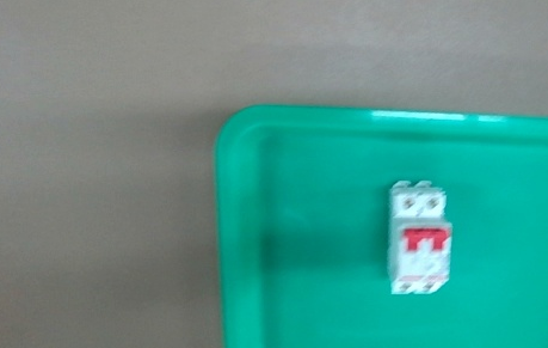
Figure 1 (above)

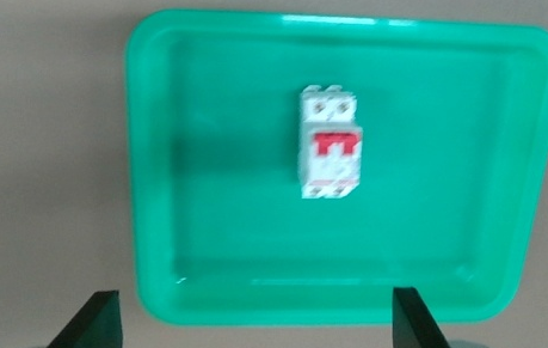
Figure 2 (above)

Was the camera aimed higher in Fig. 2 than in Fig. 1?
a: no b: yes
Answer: a
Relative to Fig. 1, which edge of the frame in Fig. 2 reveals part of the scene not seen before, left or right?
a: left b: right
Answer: b
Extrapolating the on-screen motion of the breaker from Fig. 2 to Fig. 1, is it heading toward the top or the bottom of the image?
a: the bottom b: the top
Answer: a
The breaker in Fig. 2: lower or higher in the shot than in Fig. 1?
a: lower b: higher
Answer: b
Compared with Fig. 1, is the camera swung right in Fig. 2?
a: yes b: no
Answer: a
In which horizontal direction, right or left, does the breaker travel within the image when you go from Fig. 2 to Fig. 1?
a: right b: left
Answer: a
